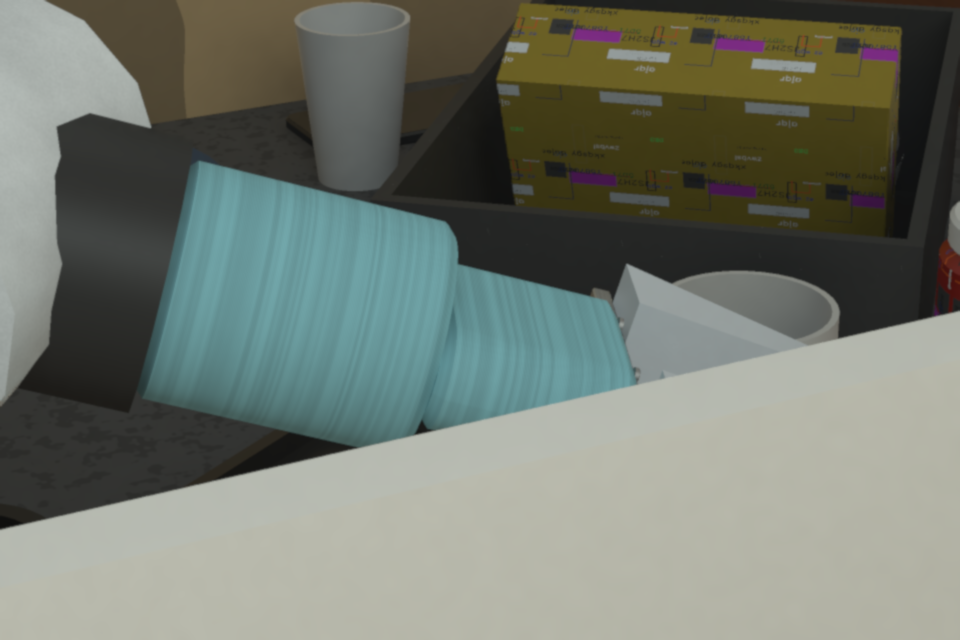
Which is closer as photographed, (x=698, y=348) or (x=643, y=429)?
(x=643, y=429)

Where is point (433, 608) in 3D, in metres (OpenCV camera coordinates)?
(-0.009, 0.056, 0.430)

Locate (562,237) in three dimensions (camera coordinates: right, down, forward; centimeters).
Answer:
(3.9, -3.9, 103.0)

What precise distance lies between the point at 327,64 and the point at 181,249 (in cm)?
76.3

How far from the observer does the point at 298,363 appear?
23.78 inches

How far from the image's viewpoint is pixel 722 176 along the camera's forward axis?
1.156 meters

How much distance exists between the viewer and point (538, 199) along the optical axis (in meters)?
1.201

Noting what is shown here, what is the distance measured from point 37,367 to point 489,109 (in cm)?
66.0

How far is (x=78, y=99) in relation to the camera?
0.615 metres

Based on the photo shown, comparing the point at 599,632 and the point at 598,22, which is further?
the point at 598,22

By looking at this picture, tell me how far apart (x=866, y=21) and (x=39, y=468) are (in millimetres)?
582

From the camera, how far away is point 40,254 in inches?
22.52

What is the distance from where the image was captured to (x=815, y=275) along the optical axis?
100.6 centimetres

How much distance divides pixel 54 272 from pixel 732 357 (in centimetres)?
21.6

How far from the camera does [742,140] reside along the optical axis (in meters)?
1.132

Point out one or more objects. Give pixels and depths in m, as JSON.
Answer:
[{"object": "cup", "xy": [354, 89], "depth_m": 1.351}]

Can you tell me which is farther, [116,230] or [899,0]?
[899,0]

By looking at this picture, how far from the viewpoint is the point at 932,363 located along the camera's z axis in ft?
1.525
